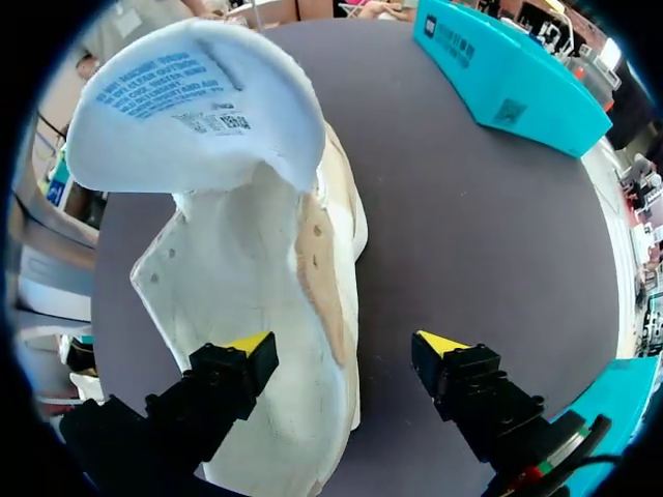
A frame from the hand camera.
- point column 438, row 416 z distance from camera: 13.8cm
- point column 476, row 364 distance from viewpoint: 6.4cm
- shallower of point column 319, row 70 and point column 515, row 350: point column 515, row 350
- point column 370, row 130 vs point column 443, row 369 farther: point column 370, row 130
- point column 213, row 361 distance from lens: 6.6cm
- point column 438, row 416 to point column 476, row 364 dist: 12.8cm
- Euclidean distance point column 515, row 350 to point column 213, row 361: 23.6cm
